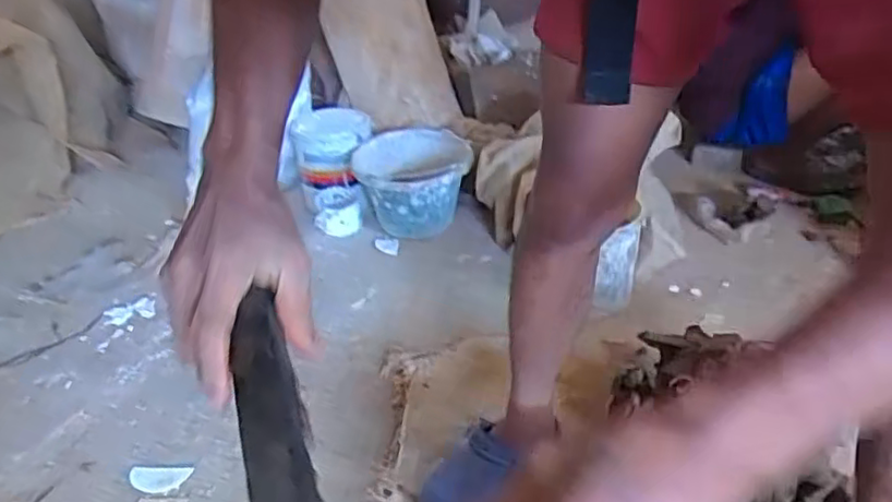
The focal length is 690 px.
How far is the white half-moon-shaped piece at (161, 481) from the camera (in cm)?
98.5
